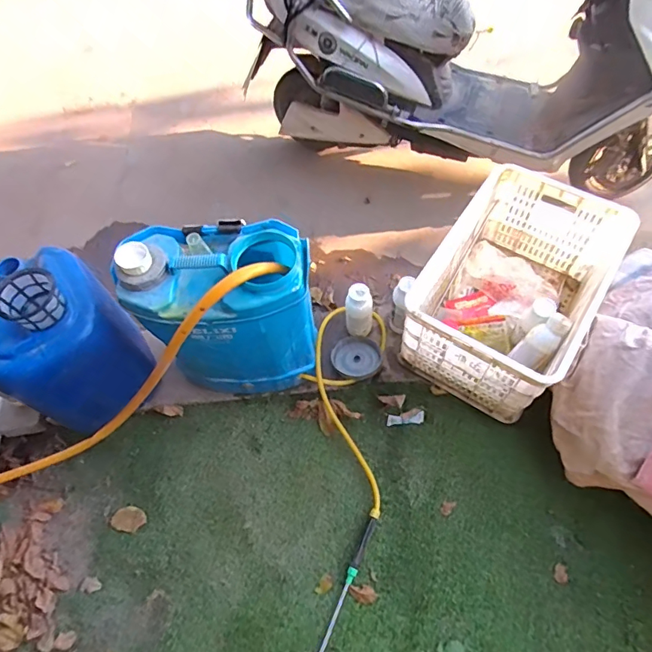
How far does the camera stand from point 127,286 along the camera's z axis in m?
0.878

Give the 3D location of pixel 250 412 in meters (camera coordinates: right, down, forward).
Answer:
(-0.205, 0.236, 1.261)

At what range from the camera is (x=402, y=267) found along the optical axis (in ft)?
6.534

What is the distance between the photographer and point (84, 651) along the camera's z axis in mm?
1080

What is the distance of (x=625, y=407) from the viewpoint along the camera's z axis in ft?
3.143

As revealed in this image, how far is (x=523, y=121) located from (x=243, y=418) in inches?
66.68

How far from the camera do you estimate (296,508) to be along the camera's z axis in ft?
3.781

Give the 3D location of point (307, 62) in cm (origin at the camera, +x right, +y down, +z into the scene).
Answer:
(-7.4, -103.8, 182.2)

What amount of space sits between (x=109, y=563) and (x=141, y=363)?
555mm

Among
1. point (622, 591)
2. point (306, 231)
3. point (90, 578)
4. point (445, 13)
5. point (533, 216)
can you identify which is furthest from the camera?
point (306, 231)

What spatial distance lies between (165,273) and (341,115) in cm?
141.0

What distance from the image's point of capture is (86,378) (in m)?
0.955

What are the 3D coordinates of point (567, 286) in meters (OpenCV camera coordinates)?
(0.710, -0.117, 1.358)

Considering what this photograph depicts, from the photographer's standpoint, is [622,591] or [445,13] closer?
[622,591]

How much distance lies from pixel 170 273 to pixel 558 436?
36.32 inches

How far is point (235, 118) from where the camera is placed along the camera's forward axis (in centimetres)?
260.7

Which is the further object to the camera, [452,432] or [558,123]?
[558,123]

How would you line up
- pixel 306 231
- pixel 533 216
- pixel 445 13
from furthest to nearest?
pixel 306 231 → pixel 445 13 → pixel 533 216

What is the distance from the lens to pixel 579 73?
5.394 feet

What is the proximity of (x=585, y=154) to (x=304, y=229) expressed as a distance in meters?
1.218

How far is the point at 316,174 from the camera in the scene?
225.4 cm

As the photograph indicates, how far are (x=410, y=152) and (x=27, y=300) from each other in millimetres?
1797
